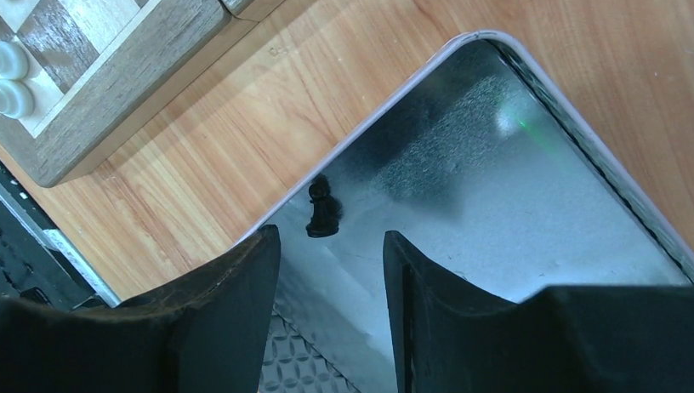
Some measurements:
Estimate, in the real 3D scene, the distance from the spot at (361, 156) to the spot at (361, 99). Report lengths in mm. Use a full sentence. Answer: The spot at (361, 156) and the spot at (361, 99) sit about 26 mm from each other.
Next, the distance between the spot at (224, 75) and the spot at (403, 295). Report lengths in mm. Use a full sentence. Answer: The straight-line distance between the spot at (224, 75) and the spot at (403, 295) is 132 mm.
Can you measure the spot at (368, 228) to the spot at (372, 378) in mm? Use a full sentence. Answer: Going straight from the spot at (368, 228) to the spot at (372, 378) covers 97 mm.
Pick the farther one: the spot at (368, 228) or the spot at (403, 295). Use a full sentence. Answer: As for the spot at (368, 228) and the spot at (403, 295), the farther away is the spot at (368, 228).
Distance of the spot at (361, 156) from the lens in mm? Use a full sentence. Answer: From the viewpoint of this photo, the spot at (361, 156) is 167 mm away.
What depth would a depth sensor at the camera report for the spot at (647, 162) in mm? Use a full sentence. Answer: Seen from the camera, the spot at (647, 162) lies at a depth of 144 mm.
